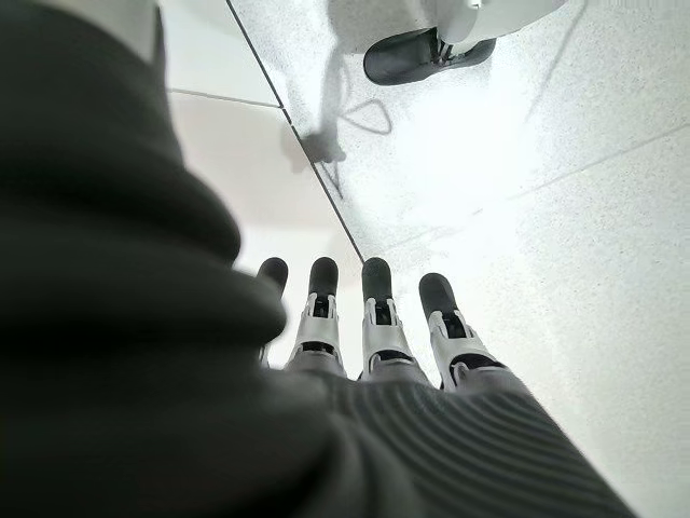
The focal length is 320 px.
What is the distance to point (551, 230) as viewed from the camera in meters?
0.508

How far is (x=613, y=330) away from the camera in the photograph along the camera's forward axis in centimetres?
53.5

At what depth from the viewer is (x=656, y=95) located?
1.362ft

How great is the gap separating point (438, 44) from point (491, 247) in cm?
31.7

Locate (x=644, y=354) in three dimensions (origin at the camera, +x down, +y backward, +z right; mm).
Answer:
(157, -534, 556)

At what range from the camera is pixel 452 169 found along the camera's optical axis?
51.5 cm

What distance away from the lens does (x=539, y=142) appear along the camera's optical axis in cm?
47.2

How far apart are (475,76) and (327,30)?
23.3 cm

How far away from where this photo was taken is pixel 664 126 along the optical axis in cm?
42.5

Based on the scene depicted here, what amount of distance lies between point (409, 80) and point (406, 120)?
0.182 ft

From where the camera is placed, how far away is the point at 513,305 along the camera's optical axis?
1.845 ft

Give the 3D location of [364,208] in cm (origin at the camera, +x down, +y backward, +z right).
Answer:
(-9.4, -56.5, 8.4)

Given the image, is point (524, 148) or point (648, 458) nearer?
point (524, 148)

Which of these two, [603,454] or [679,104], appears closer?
[679,104]

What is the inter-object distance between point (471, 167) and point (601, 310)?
0.324 meters

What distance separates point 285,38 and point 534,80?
0.375m

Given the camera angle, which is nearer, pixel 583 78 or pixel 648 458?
pixel 583 78

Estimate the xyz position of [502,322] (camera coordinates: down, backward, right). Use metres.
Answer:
(0.108, -0.576, 0.334)

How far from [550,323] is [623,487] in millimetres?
424

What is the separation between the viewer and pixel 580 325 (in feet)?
1.791

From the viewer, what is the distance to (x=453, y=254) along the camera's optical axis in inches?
22.04
